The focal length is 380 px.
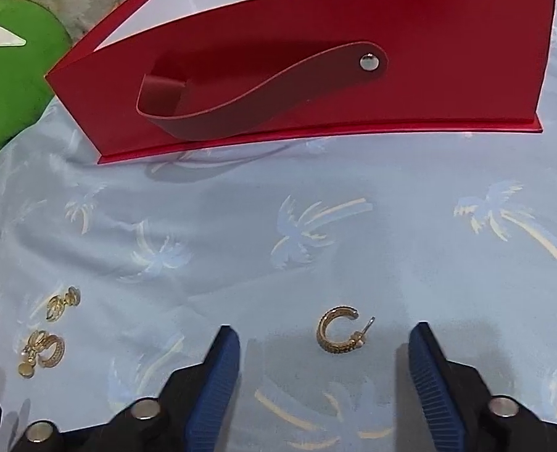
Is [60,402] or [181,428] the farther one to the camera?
[60,402]

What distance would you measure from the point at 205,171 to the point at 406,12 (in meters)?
0.148

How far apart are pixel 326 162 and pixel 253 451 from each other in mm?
149

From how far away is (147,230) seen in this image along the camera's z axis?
0.212 metres

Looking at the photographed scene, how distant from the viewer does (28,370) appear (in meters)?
0.166

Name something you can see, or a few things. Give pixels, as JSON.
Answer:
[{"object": "single gold hoop earring", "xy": [338, 328]}]

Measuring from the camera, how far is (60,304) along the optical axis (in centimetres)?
19.1

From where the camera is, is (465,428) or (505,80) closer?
(465,428)

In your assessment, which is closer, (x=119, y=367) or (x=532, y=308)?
(x=532, y=308)

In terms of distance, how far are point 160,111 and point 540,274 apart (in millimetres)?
212

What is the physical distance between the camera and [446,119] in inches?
7.83

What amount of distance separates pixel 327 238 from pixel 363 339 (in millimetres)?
52

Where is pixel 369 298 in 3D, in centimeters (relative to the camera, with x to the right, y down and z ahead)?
(3.5, 2.8, 14.3)

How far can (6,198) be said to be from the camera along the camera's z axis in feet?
1.064

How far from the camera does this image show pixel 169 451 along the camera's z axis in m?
0.067

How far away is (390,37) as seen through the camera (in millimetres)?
166

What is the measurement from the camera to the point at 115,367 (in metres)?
0.154

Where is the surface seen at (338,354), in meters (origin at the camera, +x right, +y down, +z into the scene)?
(0.021, 0.047, 0.132)
